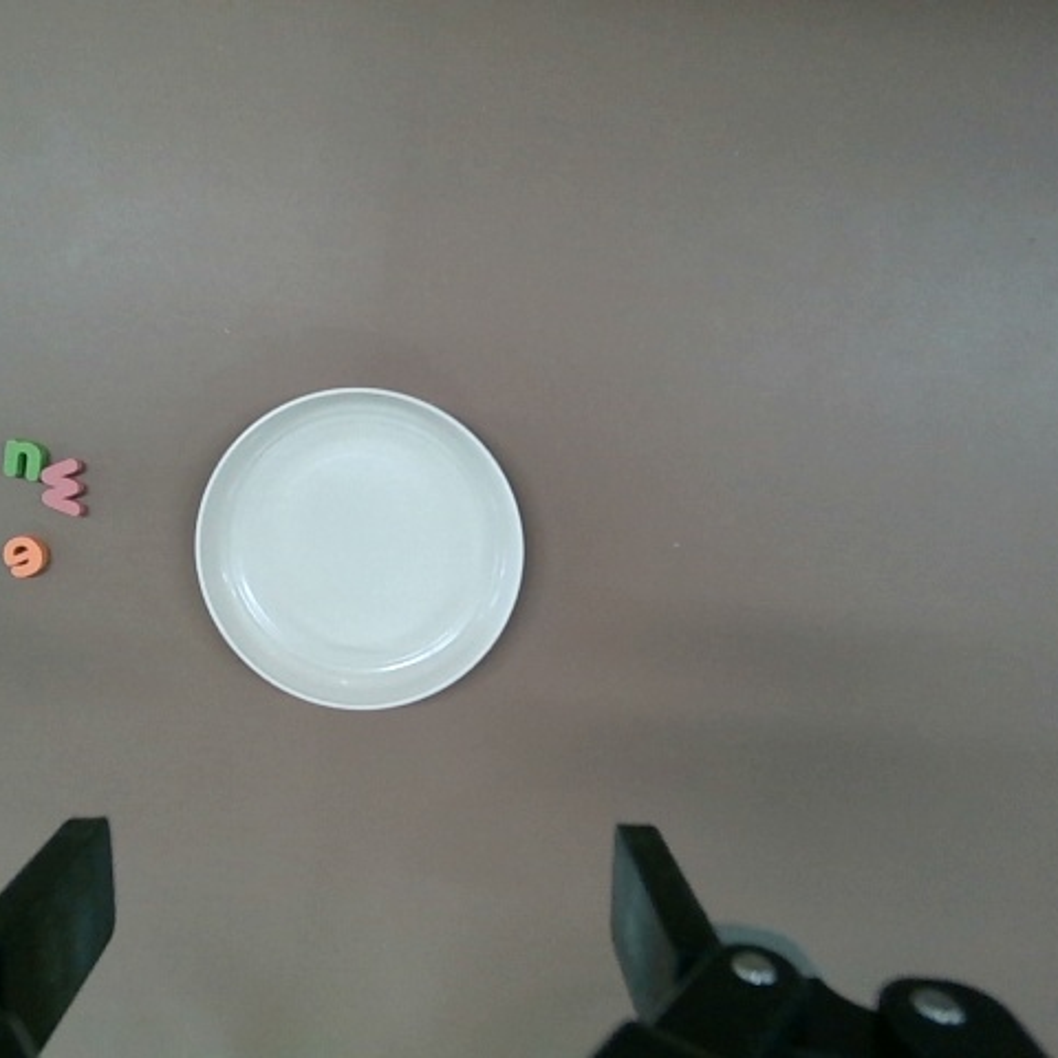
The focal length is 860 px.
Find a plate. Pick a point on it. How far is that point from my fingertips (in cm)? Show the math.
Where the fingertips would meet: pixel (370, 843), depth ≈ 16.4 cm
Plate: pixel (360, 534), depth ≈ 53.5 cm
Ahead = object depth - fingertip depth = 53.5 - 16.4 = 37.1 cm
Right of the fingertips ≈ -3.1 cm
Down from the fingertips ≈ -5.8 cm
Distance = √(ahead² + right² + down²) = √(37.1² + (-3.1)² + (-5.8)²) = 37.7 cm
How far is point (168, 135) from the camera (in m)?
0.505
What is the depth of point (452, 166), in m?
0.502
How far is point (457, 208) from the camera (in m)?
0.506
